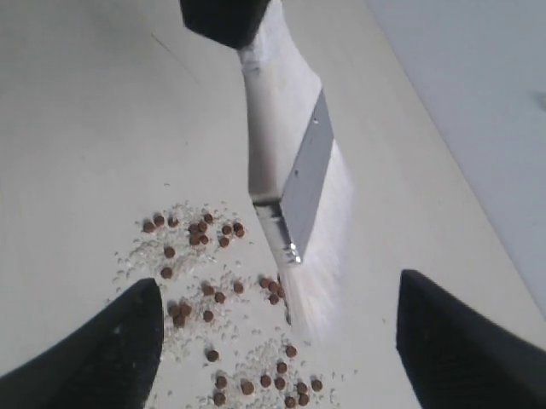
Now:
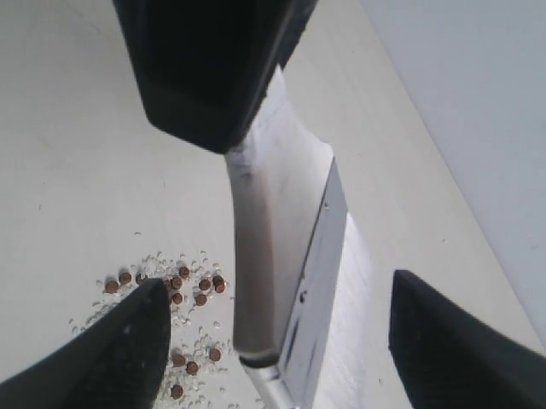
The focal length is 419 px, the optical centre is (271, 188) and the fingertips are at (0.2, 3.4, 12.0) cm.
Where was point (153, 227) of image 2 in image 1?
[179, 180]
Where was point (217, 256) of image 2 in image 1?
[235, 206]
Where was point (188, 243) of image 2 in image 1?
[210, 195]
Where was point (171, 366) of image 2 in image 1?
[202, 295]
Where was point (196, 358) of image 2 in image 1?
[223, 290]
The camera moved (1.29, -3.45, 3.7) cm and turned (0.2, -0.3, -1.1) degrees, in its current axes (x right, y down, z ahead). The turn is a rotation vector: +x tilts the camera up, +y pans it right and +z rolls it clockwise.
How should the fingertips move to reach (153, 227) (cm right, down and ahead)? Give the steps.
Same point in image 1: (179, 180)
Lens distortion: small
Corrected for the turn = (179, 180) rotated by (-0.2, 0.3, 1.1) degrees = (181, 180)
Parallax in y = 180 - 227 = -47 px
Pixels from centre = 180 - 188 = -8 px
Depth = (focal length * move down - pixels from centre * move ahead) / parallax = (419 * (-3.45) - (-8) * 3.7) / (-47) = (-1445.55 - (-29.6)) / (-47) = -1415.95 / (-47) = 30.1 cm
Right of the camera = (x - centre x) * depth / focal length = (153 - 271) * 30.1 / 419 = -8.5 cm
Down from the camera = (y - centre y) * depth / focal length = (227 - 188) * 30.1 / 419 = 2.8 cm
Offset = (right, down, depth) - fingertips = (-8.5, 2.8, 30.1) - (0.2, 3.4, 12.0) = (-8.7, -0.6, 18.1) cm
If I closed now, would that point be between the fingertips? no
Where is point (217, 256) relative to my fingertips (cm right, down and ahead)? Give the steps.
Same point in image 1: (235, 206)
Lens distortion: small
Corrected for the turn = (235, 206) rotated by (-0.2, 0.3, 1.1) degrees = (237, 207)
Parallax in y = 207 - 256 = -49 px
Pixels from centre = 207 - 188 = 19 px
Depth = (focal length * move down - pixels from centre * move ahead) / parallax = (419 * (-3.45) - 19 * 3.7) / (-49) = (-1445.55 - 70.3) / (-49) = -1515.85 / (-49) = 30.9 cm
Right of the camera = (x - centre x) * depth / focal length = (217 - 271) * 30.9 / 419 = -4.0 cm
Down from the camera = (y - centre y) * depth / focal length = (256 - 188) * 30.9 / 419 = 5.0 cm
Offset = (right, down, depth) - fingertips = (-4.0, 5.0, 30.9) - (0.2, 3.4, 12.0) = (-4.2, 1.6, 18.9) cm
If I closed now, would that point be between the fingertips? no
